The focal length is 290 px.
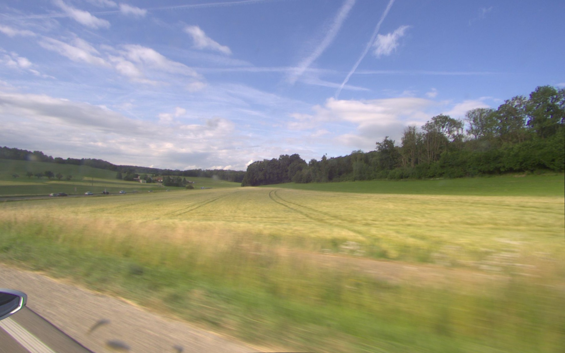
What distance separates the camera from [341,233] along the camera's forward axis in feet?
42.8

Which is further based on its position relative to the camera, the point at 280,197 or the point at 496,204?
the point at 280,197

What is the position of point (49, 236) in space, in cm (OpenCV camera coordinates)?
(-672, 152, 831)

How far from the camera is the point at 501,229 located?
14162 millimetres

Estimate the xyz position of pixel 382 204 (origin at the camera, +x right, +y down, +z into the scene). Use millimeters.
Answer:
(11338, 2421, 32931)

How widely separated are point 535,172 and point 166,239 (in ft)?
315

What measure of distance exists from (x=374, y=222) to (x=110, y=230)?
49.1 feet

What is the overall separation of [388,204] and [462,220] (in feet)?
48.6

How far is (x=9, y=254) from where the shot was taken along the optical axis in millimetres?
5696

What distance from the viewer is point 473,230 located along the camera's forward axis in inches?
539

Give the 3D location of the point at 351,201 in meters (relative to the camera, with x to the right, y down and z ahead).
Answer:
(9.44, 2.65, 39.93)

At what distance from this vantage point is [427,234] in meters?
12.0

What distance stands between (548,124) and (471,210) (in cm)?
8297

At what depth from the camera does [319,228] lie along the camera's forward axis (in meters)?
14.7

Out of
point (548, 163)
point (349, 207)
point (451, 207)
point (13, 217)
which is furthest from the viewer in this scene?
point (548, 163)

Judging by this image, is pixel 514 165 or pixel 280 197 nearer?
pixel 280 197

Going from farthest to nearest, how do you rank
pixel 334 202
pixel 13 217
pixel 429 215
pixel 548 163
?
pixel 548 163, pixel 334 202, pixel 429 215, pixel 13 217

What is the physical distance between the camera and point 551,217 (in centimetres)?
1652

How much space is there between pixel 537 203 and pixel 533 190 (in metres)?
29.9

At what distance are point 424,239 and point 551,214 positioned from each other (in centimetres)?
1222

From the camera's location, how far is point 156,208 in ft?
143

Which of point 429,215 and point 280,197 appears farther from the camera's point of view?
point 280,197

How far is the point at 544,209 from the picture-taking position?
20792mm
